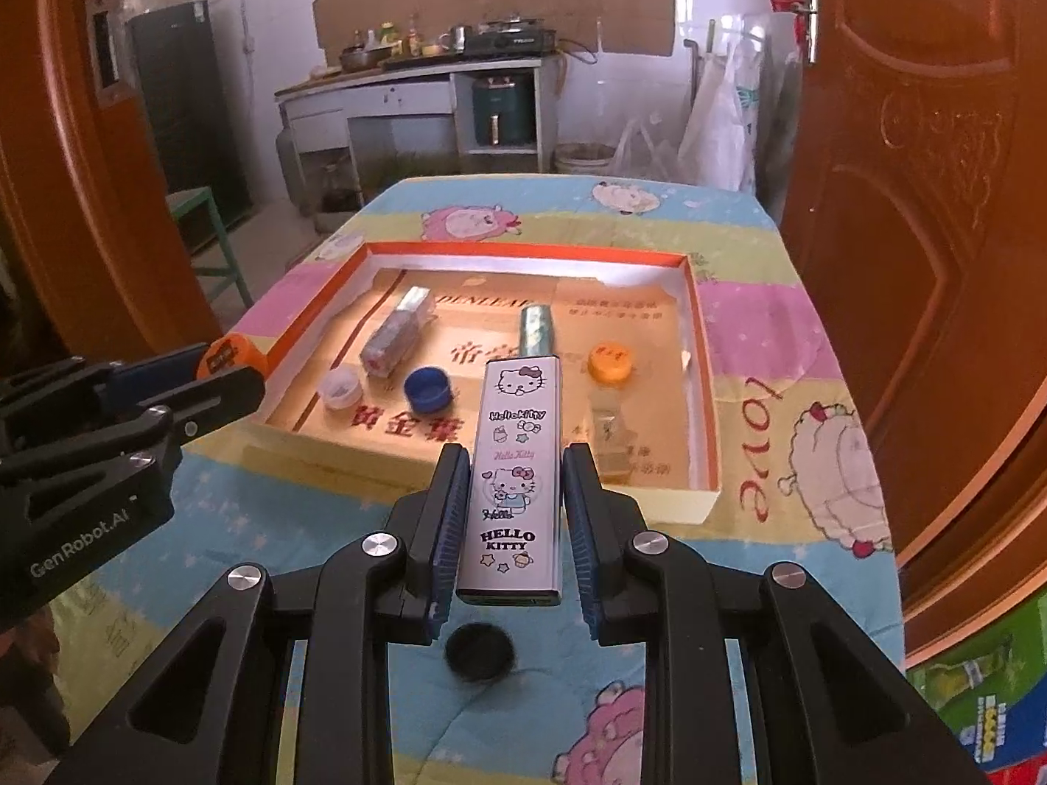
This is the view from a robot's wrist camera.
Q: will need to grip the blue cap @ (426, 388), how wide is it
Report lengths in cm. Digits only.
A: 3
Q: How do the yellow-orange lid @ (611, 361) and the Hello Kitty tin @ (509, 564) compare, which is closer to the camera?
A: Hello Kitty tin
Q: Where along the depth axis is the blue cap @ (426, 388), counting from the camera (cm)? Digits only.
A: 29
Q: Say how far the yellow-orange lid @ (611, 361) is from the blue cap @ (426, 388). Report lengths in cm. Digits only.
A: 12
